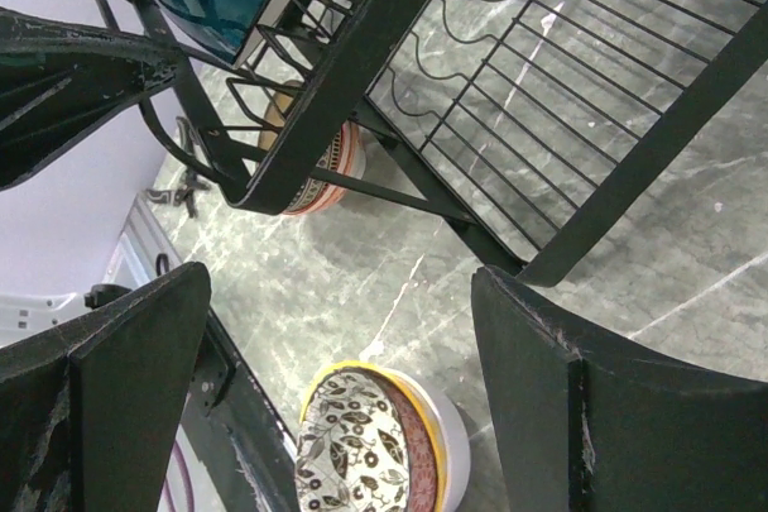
Query: Ignoring left-right and up-down, how far ahead of the fingers along the gripper's axis is the leaf-patterned bowl located at (368,458)?
Options: 3 cm | 1 cm | 2 cm | 5 cm
Result: 3 cm
Query: Which way, and how far, should the hand shift sideways to be centered on the leaf-patterned bowl located at (368,458)? A rough figure will do.
Result: 1 cm right
